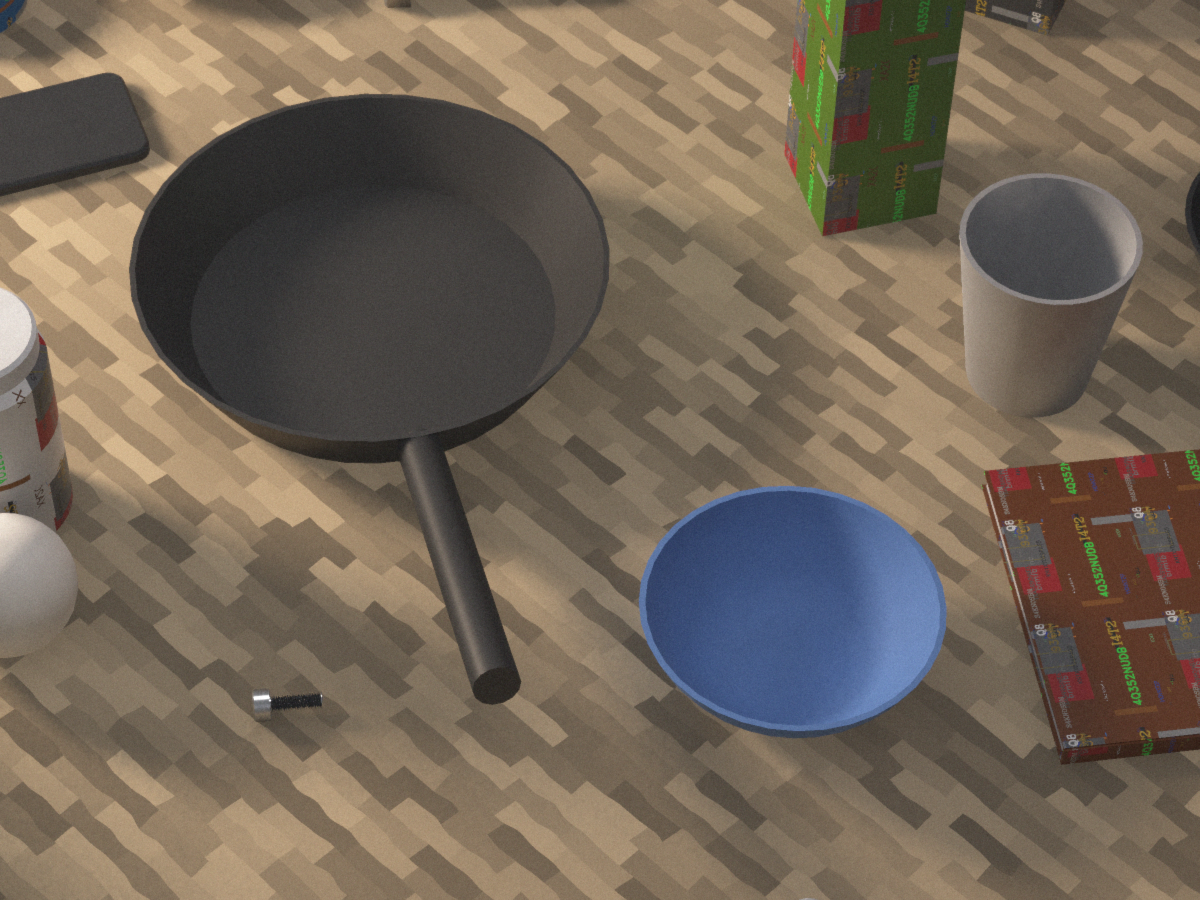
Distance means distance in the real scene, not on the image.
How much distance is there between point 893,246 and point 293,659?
1.318 feet

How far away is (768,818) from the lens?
1.38 meters

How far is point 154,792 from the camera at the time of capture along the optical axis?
1.39 meters

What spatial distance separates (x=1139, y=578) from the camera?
57.48 inches

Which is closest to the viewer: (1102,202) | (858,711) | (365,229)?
(858,711)

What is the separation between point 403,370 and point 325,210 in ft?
0.40

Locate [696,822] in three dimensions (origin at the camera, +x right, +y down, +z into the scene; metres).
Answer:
(0.043, 0.167, 1.382)

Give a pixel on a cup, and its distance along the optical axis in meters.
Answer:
(1042, 260), 1.546 meters

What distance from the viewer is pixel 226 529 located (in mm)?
1486

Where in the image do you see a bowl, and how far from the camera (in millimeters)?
(792, 610), 1454 millimeters

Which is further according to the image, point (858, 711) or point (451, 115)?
point (451, 115)

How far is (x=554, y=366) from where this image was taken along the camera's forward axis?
4.911 ft

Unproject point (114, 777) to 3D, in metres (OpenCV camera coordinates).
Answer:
(-0.219, 0.148, 1.393)

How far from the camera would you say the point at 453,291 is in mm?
1584

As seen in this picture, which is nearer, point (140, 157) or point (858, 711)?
point (858, 711)

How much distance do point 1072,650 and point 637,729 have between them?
8.11 inches

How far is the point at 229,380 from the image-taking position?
5.061 feet

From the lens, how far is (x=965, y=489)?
4.951ft

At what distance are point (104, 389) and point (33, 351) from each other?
0.15m
